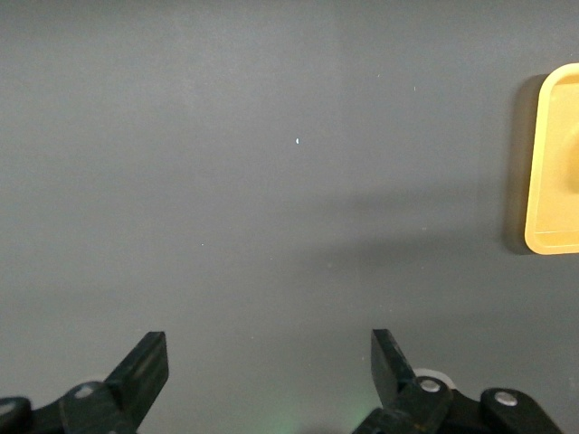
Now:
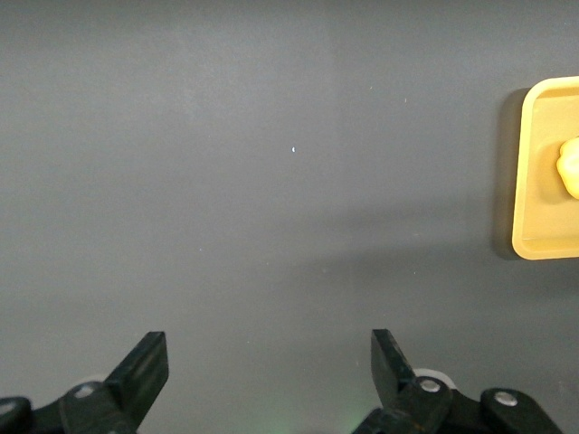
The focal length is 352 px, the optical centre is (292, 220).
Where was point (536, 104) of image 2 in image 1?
[554, 91]
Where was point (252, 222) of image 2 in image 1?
[255, 216]
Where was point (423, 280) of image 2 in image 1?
[431, 275]
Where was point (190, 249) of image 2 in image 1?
[192, 243]
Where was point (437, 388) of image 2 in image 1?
on the gripper
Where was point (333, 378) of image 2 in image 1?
[338, 373]
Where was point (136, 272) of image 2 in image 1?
[137, 267]
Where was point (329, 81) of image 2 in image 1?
[335, 69]
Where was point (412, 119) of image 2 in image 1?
[421, 108]
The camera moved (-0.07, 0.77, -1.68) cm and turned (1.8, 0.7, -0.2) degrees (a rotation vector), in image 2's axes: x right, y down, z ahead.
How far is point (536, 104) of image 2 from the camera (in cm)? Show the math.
Same point in image 1: (554, 91)
Lens distortion: small
With the camera's turn undone = (554, 91) rotated by (-1.8, -0.7, 0.2) degrees = (545, 105)
Shift in x = 545 − 536 = 9 px, too small to triangulate
Estimated depth ≈ 50.6 cm
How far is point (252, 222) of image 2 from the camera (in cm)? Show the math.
Same point in image 1: (255, 216)
Lens distortion: small
With the camera's turn undone = (255, 216) rotated by (-1.8, -0.7, 0.2) degrees = (251, 227)
Shift in y = 227 − 222 = 5 px, too small to triangulate
Estimated depth ≈ 55.6 cm
